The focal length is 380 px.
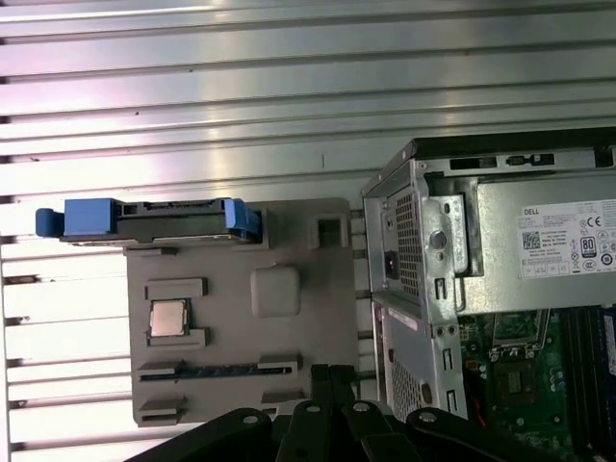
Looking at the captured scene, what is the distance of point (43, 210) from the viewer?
0.684ft

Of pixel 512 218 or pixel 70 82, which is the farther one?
pixel 70 82

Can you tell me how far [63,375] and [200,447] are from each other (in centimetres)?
35.7

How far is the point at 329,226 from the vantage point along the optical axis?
349 millimetres

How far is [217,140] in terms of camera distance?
1.249 feet

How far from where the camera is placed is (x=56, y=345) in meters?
0.369

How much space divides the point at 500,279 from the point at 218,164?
0.273 metres

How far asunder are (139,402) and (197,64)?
0.337 m

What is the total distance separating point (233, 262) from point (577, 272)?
10.67 inches

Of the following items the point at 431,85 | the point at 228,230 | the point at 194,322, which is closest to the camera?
the point at 228,230

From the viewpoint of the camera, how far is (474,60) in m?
0.390

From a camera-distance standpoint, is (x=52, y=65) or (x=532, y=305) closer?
(x=532, y=305)

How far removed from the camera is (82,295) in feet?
1.218

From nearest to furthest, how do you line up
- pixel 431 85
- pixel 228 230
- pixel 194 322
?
1. pixel 228 230
2. pixel 194 322
3. pixel 431 85

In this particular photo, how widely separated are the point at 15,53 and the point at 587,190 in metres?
0.509

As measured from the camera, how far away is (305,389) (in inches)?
14.33

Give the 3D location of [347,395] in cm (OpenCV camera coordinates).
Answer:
(1.5, 5.5, 13.1)

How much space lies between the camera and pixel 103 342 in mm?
370

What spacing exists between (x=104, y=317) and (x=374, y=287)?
10.43 inches

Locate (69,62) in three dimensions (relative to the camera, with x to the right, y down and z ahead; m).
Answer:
(-0.238, -0.175, 0.381)

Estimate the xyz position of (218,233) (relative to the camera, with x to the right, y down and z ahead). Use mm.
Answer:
(-51, -1, 221)

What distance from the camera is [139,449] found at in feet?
1.198

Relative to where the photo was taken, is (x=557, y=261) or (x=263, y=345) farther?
(x=263, y=345)
